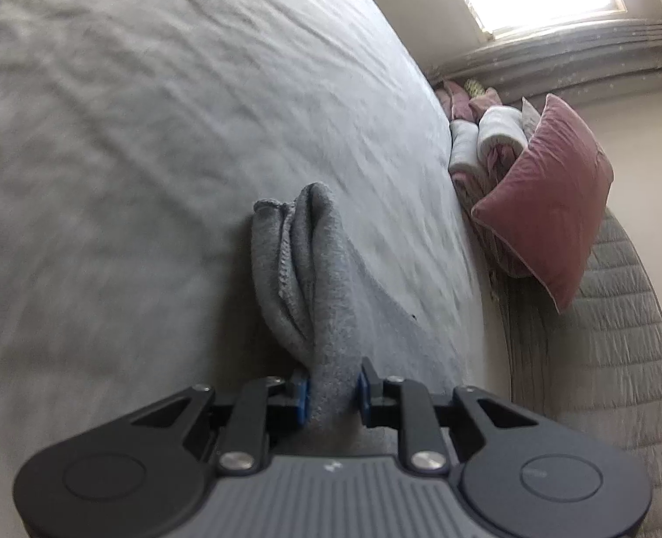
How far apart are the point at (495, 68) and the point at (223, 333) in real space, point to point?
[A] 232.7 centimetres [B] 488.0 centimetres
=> [A] 232.7 centimetres
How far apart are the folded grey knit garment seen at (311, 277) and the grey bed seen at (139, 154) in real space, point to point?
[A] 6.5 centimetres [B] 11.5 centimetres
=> [B] 11.5 centimetres
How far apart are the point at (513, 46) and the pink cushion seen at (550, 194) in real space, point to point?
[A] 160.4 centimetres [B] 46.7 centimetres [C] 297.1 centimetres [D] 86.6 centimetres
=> [A] 160.4 centimetres
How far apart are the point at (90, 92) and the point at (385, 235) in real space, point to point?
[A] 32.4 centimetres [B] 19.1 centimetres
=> [A] 32.4 centimetres
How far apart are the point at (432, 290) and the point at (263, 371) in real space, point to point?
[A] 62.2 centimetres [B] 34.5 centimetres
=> [B] 34.5 centimetres
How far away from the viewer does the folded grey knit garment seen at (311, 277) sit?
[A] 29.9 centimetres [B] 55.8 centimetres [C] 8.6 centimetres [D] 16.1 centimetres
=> [D] 16.1 centimetres
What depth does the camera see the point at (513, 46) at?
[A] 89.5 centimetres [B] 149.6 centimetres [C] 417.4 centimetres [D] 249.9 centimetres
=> [B] 149.6 centimetres
